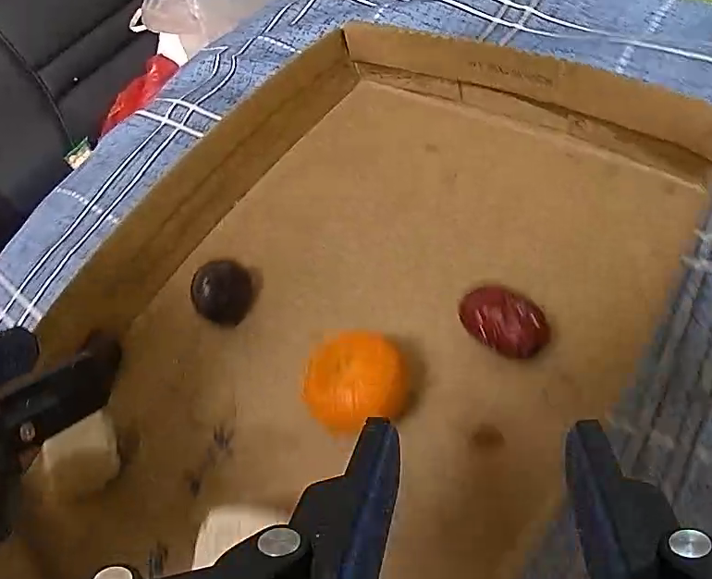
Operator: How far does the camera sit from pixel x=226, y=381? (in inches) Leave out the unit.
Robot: 8.5
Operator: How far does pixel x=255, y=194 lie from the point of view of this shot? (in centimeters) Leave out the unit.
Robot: 27.7
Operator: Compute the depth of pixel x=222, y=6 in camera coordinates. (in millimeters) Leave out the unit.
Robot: 685
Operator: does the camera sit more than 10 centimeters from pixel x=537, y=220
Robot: yes
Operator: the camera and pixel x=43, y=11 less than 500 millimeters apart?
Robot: no
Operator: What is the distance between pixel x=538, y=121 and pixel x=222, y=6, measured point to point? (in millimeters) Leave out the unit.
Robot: 602
